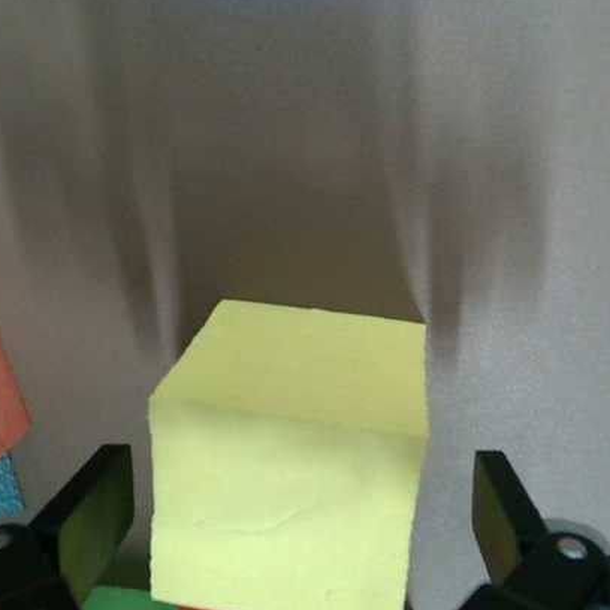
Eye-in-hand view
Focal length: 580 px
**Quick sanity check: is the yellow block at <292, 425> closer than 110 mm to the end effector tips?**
yes

